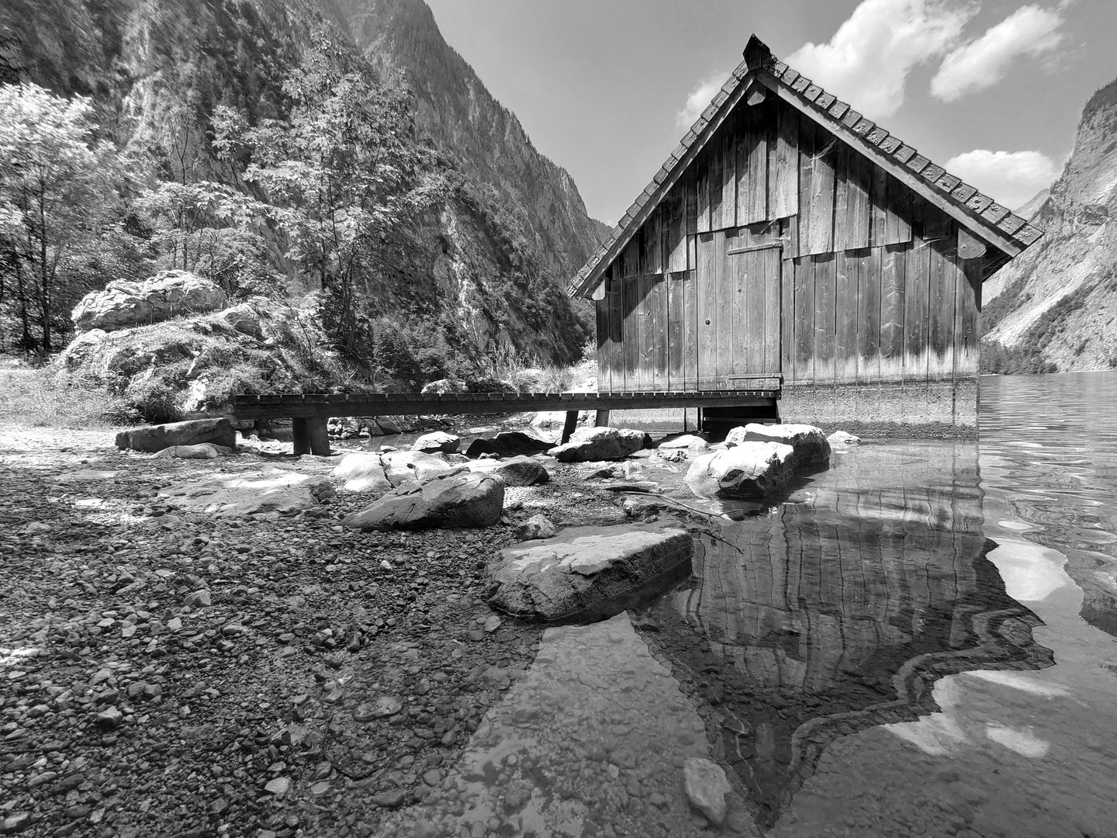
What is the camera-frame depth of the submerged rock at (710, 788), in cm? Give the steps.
Edge pixels: (707, 759), (708, 820)
True span across the view ≈ 17.1 cm
Span in the image = √((708 - 707)² + (820 - 759)²) = 61 px
Focal length ≈ 470 px
Depth = focal length × true span / span in the image = 470 × 17.1 / 61 = 131.8 cm
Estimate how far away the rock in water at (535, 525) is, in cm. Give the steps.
Edge pixels: (514, 532), (555, 527)
True span across the view ≈ 29.1 cm
Span in the image = √((555 - 514)² + (532 - 527)²) = 41 px
Depth = focal length × true span / span in the image = 470 × 29.1 / 41 = 333.6 cm
